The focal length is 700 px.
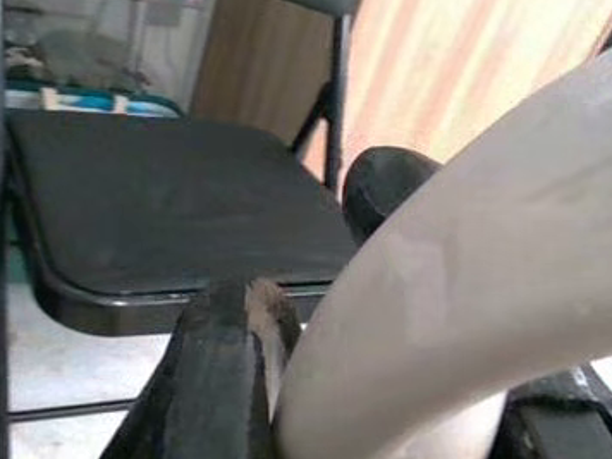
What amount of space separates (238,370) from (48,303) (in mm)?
565

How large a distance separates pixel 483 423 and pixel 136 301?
569mm

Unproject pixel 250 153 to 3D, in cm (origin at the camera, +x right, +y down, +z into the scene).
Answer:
(-7.3, -9.5, 88.5)

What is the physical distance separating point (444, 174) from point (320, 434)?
28 mm

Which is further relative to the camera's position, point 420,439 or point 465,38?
point 465,38

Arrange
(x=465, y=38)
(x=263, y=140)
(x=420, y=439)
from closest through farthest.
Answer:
(x=420, y=439) < (x=263, y=140) < (x=465, y=38)

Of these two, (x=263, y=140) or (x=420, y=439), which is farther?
(x=263, y=140)

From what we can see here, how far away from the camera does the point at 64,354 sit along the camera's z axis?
99.4 cm

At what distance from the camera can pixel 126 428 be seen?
2.42 inches

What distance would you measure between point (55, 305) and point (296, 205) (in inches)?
13.05

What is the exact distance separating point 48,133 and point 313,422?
2.528 feet

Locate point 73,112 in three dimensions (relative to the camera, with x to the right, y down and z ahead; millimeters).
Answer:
(-281, -141, 821)

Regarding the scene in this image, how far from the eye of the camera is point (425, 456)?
61 mm

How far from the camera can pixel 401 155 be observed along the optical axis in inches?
4.01

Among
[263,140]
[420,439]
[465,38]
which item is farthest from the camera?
[465,38]

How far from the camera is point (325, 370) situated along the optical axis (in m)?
0.064

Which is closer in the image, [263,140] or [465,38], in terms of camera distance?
[263,140]

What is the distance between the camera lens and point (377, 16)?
106.0 cm

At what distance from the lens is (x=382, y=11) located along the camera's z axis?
1061mm

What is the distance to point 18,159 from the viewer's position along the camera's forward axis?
704 millimetres

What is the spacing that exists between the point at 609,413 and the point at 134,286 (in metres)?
0.567

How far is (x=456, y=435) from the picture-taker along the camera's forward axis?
6.0cm

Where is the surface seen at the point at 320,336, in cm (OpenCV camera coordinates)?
(0.1, 1.1, 6.8)
